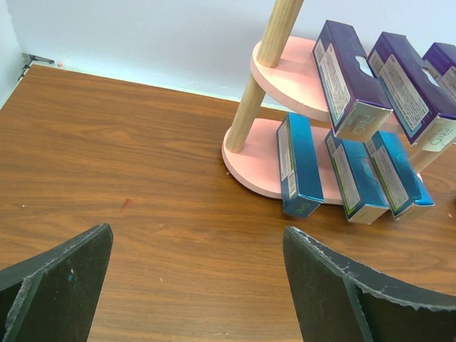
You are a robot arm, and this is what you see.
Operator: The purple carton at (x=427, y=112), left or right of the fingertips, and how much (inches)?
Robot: 10in right
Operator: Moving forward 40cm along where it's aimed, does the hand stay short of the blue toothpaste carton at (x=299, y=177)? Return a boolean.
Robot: false
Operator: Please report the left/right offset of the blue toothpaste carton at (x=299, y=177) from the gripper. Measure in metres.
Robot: 0.14m right
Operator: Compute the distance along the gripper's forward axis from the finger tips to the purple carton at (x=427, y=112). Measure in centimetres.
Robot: 20cm
